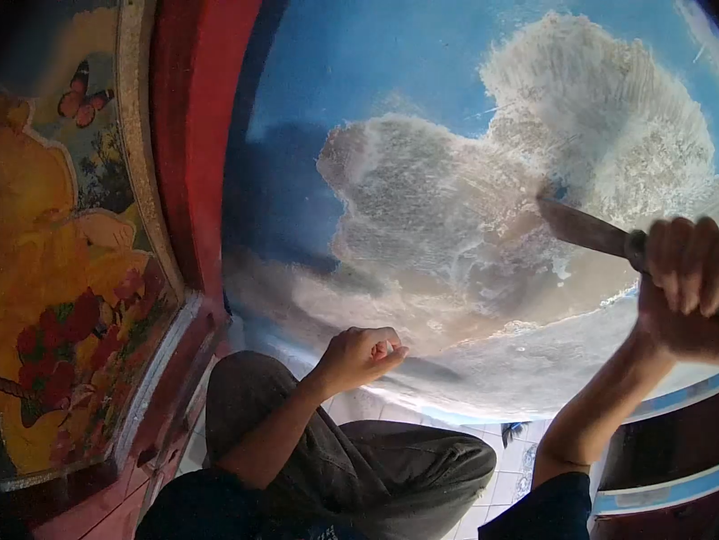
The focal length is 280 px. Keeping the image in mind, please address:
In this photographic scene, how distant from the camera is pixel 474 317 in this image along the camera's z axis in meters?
0.36

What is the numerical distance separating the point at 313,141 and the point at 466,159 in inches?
5.28

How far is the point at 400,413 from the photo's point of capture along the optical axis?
39.39 inches

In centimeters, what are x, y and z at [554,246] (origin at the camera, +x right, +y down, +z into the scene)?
(18.9, -2.3, 22.1)

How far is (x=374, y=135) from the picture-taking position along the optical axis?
20.8 cm

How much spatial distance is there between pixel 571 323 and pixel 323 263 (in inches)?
14.46

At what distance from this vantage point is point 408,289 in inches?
14.43

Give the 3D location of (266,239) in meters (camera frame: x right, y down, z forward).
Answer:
(-0.139, -0.046, 0.396)

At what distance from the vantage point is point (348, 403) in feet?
3.04

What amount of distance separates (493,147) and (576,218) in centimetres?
8.3

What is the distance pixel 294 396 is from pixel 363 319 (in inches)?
8.08

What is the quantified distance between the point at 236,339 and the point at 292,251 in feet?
2.12

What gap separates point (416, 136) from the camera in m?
0.20

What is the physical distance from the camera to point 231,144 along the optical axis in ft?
0.85

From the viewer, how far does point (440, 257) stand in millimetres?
295

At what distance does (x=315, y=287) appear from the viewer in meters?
0.47

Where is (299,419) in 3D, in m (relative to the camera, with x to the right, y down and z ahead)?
(-0.077, 0.186, 0.308)

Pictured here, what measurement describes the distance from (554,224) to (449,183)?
10.0cm
